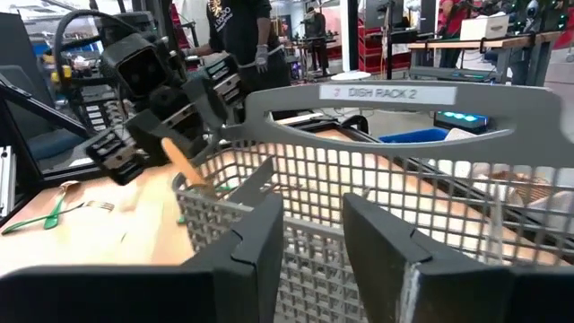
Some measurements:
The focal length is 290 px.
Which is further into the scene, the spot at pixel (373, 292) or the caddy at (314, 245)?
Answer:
The caddy at (314, 245)
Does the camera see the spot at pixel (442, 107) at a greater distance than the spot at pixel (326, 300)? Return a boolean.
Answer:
False
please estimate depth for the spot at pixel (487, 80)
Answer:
2757 mm
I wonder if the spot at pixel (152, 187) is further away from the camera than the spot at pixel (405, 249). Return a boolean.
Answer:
True
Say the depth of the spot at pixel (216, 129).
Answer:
304 mm
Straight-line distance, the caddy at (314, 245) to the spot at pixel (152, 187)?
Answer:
503 mm
